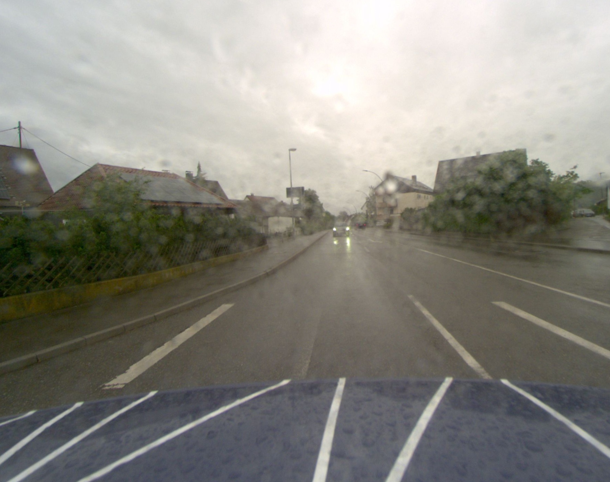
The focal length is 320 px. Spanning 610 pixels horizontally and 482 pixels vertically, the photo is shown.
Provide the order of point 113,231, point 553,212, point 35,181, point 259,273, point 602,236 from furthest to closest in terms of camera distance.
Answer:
point 35,181, point 553,212, point 602,236, point 259,273, point 113,231

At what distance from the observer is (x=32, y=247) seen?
6.16 m

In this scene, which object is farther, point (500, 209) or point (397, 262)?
point (500, 209)

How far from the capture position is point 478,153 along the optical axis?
36793mm

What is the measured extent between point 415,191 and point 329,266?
5823 centimetres

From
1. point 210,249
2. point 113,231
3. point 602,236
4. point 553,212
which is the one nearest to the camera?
point 113,231

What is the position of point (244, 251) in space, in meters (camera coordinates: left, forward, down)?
(2.42, 13.70, 0.40)

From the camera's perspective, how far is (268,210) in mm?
40284

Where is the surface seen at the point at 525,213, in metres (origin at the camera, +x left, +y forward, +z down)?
(-14.15, 18.44, -1.69)

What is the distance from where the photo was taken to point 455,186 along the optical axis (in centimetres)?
2406

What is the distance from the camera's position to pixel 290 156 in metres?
27.4

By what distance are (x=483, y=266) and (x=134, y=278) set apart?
985 centimetres

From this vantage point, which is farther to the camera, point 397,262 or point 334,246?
point 334,246

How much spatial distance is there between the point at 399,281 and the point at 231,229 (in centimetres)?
764

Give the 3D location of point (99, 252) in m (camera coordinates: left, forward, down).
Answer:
(4.27, 7.33, 0.21)

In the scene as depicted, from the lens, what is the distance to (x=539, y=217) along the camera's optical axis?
18.1 meters

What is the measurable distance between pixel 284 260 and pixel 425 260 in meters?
5.63

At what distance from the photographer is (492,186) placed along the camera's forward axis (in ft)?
63.8

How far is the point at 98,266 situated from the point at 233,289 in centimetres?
273

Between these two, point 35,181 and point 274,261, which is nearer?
point 274,261

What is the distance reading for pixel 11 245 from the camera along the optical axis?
6010mm

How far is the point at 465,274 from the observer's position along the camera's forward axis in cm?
854

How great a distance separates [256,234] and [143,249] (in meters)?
8.09
